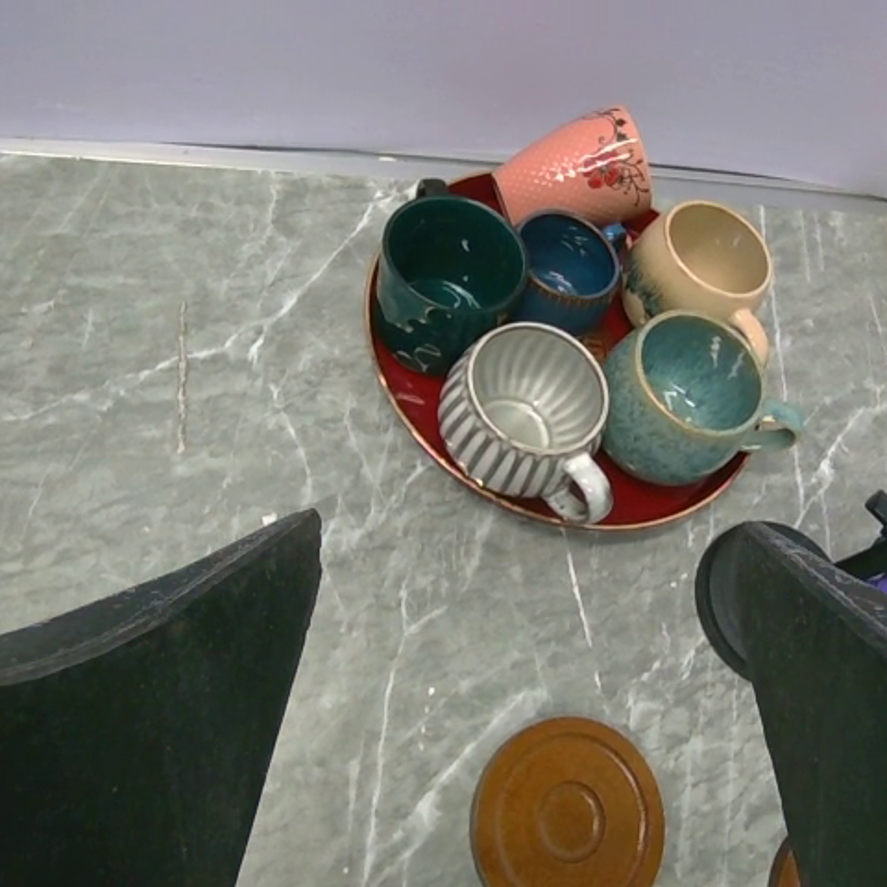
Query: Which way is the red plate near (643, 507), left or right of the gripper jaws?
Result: right
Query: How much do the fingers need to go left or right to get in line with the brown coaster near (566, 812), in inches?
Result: 0.5in to the right
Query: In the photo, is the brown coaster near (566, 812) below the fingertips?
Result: yep
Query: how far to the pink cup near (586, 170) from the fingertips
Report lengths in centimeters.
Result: approx. 41.6cm
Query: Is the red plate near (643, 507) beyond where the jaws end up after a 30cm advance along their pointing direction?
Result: nope
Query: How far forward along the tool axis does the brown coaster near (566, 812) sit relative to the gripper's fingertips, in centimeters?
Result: approx. 1.6cm
